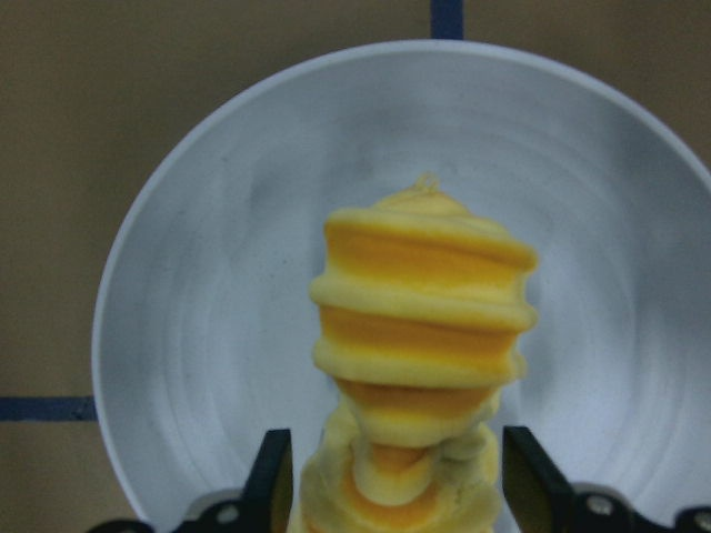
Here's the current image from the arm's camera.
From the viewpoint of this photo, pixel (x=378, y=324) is 5.0 inches away.
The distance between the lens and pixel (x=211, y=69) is 6.6 inches.
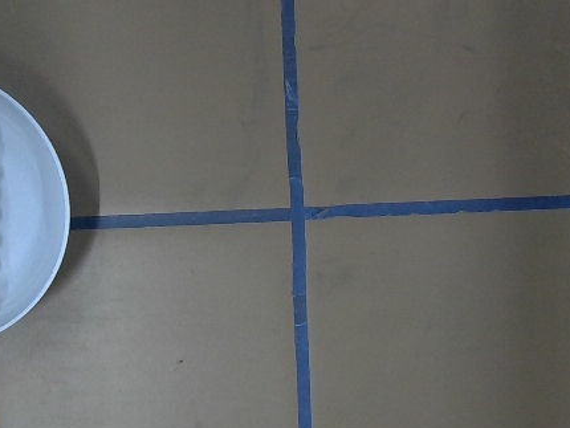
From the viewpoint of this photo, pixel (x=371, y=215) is 18.2 inches away.
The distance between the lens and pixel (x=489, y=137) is 18.1 inches.
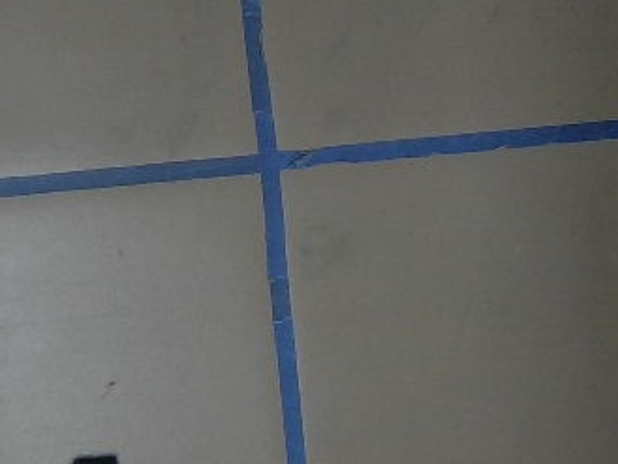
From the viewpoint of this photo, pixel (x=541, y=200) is 18.1 inches away.
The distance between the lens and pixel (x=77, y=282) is 18.2 inches.
